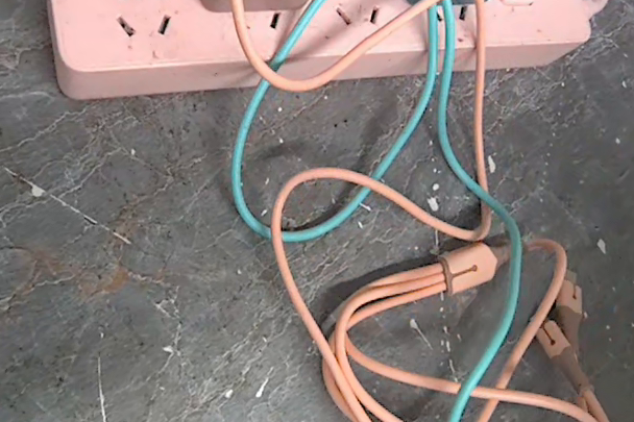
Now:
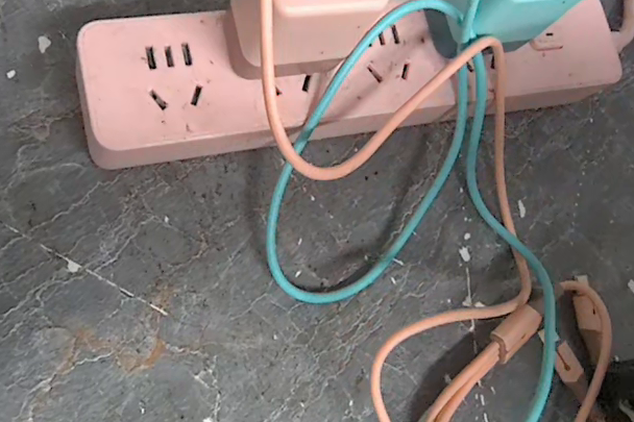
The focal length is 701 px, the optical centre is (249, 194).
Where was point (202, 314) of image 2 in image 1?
[166, 245]
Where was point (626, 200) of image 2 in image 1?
[595, 162]
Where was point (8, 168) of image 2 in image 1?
out of view
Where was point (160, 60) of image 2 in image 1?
out of view
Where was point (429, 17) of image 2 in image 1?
out of view
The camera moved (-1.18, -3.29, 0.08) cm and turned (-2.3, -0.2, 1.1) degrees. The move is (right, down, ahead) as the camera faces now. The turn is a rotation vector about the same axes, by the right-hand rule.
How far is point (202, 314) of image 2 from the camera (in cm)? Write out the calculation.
In image 1: (166, 245)
Lens distortion: small, but non-square pixels can throw off triangulation
Estimated depth ≈ 25.1 cm
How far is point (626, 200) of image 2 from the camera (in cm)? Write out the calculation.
In image 1: (595, 162)
Lens distortion: small
Without the rotation = (595, 162) rotated by (2.3, 0.2, -1.1) degrees = (598, 127)
Disparity in y = 127 − 200 = -73 px
Pixels from centre = 127 − 194 = -67 px
Depth = (focal length × move down − pixels from centre × move ahead) ÷ disparity = (701 × (-3.29) − (-67) × 0.08) ÷ (-73) = (-2306.29 − (-5.36)) ÷ (-73) = -2300.93 ÷ (-73) = 31.5 cm
